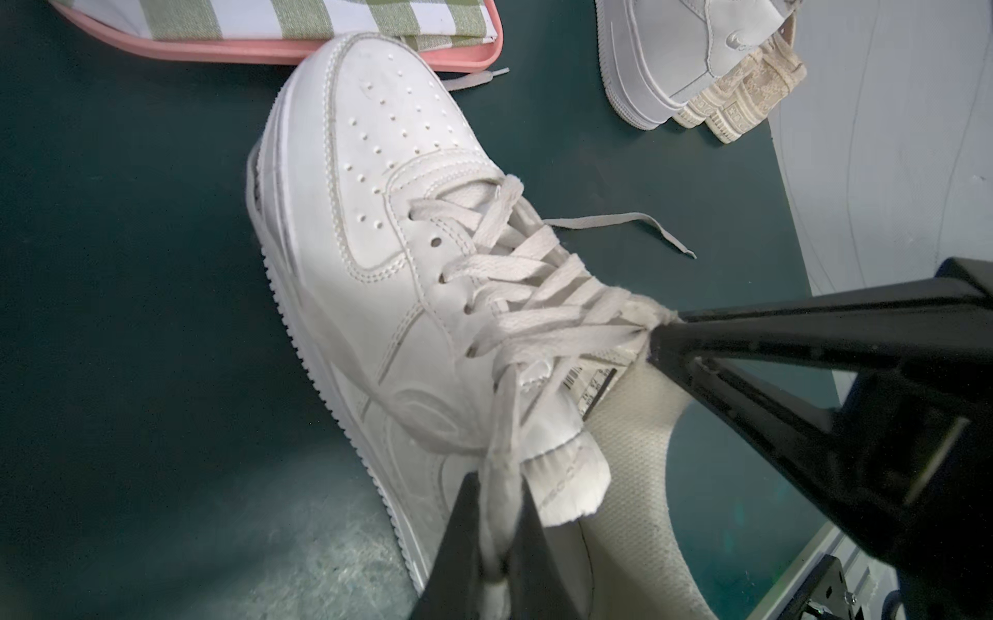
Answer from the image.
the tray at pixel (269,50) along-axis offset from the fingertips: 13 cm
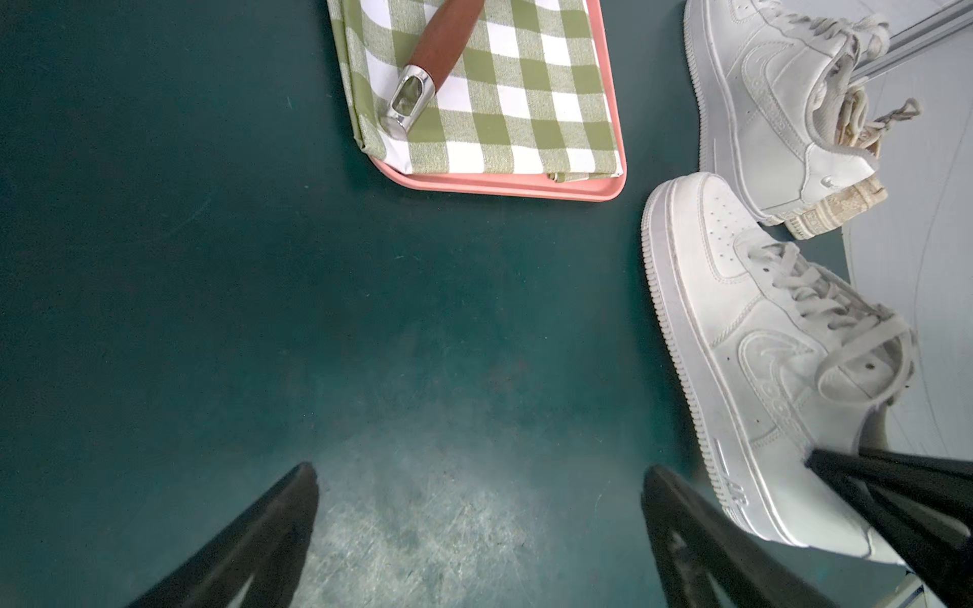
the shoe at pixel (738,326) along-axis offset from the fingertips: 16 cm
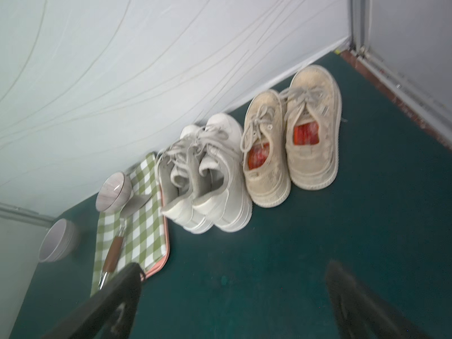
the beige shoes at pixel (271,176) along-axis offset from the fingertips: 21 cm
